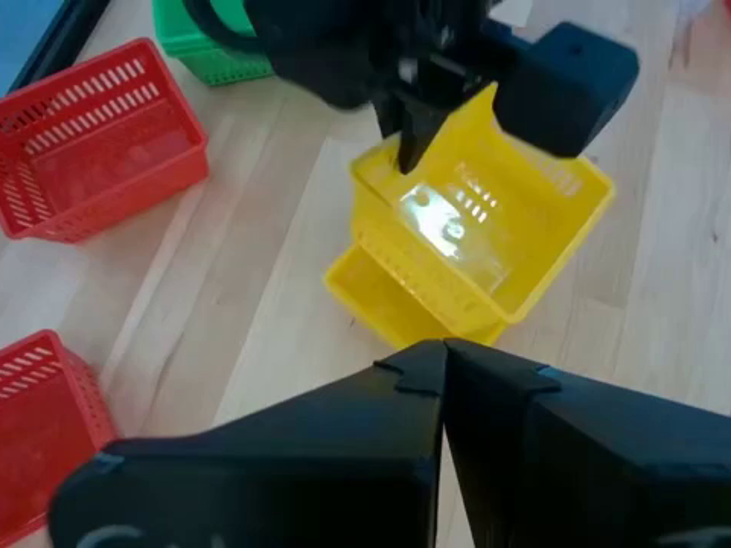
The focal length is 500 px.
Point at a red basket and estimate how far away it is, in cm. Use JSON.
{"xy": [86, 145], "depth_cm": 41.8}
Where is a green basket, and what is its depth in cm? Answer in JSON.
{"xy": [221, 67], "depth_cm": 41.8}
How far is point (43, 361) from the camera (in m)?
0.345
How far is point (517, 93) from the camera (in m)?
0.191
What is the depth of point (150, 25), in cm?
46.0
